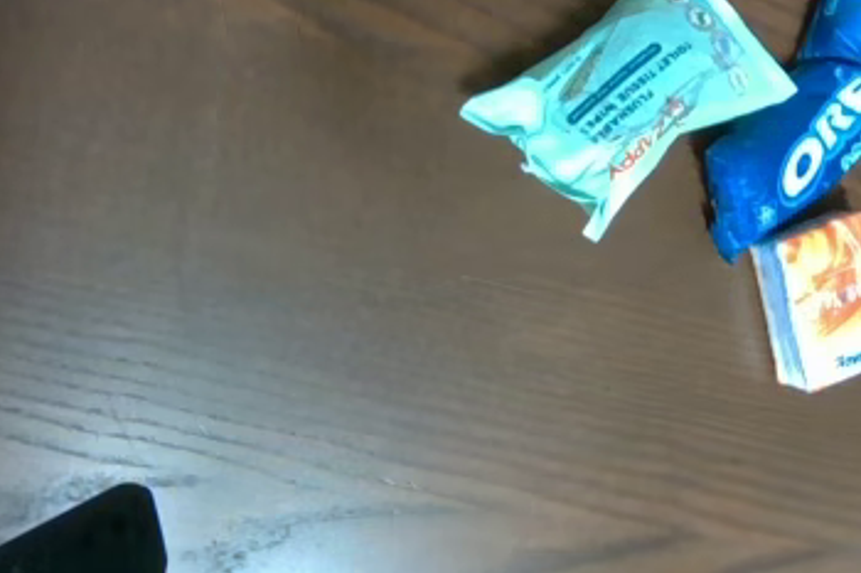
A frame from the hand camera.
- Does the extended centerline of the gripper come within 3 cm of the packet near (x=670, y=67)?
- nope
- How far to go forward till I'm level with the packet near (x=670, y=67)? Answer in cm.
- 24.9 cm
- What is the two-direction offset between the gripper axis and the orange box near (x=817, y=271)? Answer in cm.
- 12.7 cm right, 9.6 cm down
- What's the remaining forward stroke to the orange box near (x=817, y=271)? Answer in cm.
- 25.0 cm
